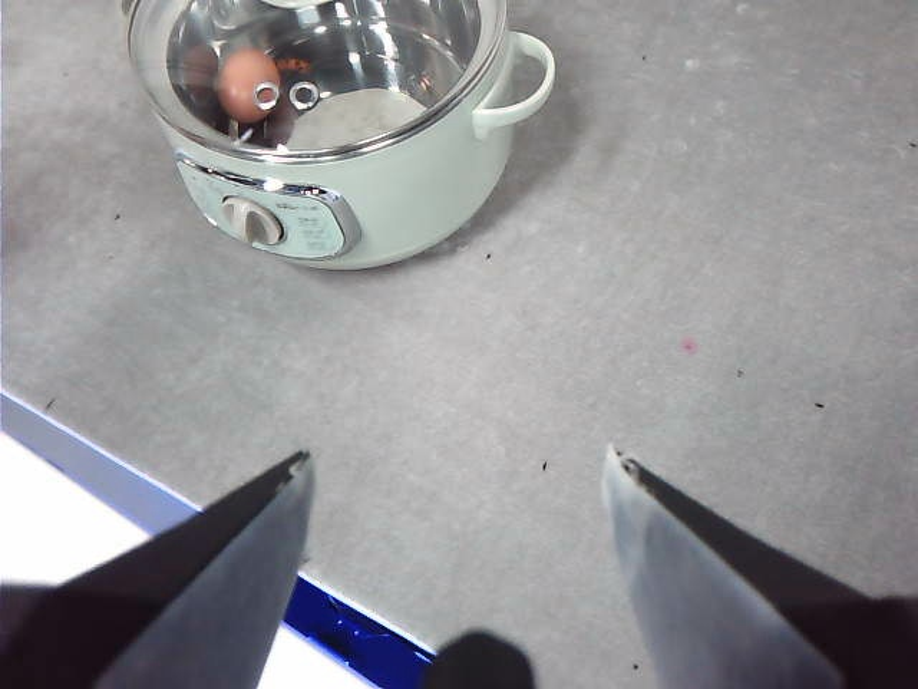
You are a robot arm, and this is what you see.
(1) How far must I translate sideways so my jaws align with the pot at (344, 157)?
Solution: 71 mm to the left.
(2) For alignment with the brown egg at (245, 76), would you move the gripper left or right?
Solution: Left.
(3) Looking at the image, how far left or right of the fingertips is the blue strip at (339, 626)?
Solution: 77 mm to the left.
